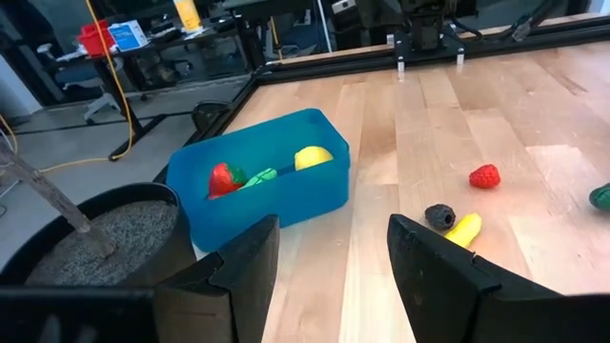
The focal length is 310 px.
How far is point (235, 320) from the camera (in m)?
0.06
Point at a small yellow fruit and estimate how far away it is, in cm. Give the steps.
Location: (308, 156)
Opposite edges: (294, 161), (327, 151)
Size in pixels = √((327 - 294)² + (161 - 151)²) = 34 px
True size ≈ 3.9 cm
Depth = focal length × true size / size in pixels = 310 × 3.9 / 34 = 35.6 cm
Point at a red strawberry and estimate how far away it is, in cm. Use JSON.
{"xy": [483, 177], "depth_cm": 29.8}
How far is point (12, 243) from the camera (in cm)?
187.2
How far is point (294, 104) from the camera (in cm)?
57.2
